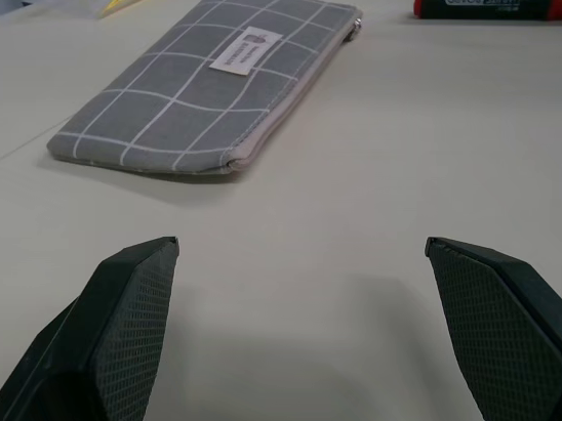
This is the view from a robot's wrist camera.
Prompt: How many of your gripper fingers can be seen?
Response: Two

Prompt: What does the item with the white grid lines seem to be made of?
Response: Fabric

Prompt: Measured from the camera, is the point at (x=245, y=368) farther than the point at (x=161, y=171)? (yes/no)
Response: No

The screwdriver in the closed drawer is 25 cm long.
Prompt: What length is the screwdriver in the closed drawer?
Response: 25 cm

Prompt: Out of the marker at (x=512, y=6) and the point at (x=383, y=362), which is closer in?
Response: The point at (x=383, y=362)

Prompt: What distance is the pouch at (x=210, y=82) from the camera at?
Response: 23.4 cm

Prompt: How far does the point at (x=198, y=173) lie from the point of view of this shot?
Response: 18.8 cm

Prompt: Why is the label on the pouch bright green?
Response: The label on the pouch isn't green; it is white with dark printing.

